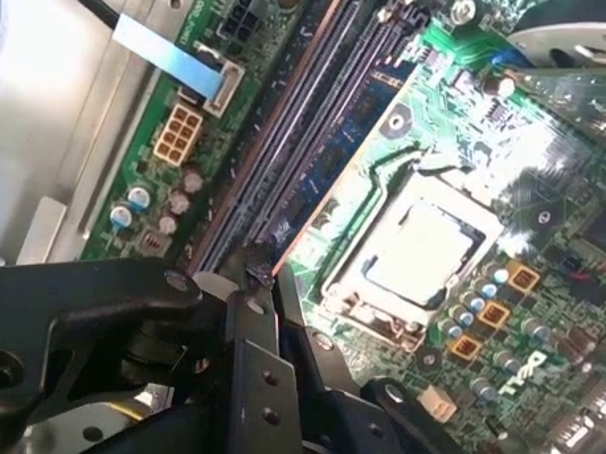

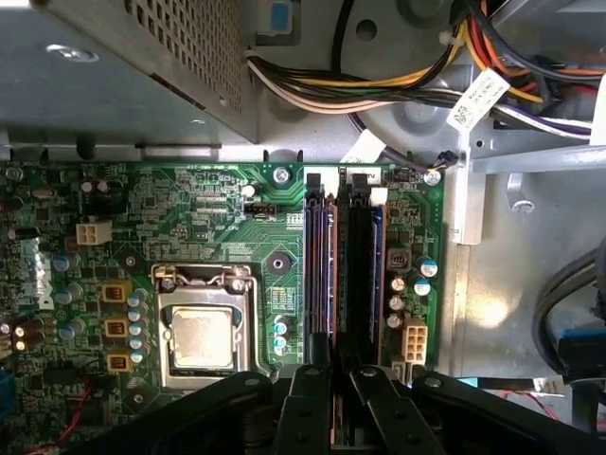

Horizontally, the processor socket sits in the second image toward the left.
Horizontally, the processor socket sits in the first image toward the right.
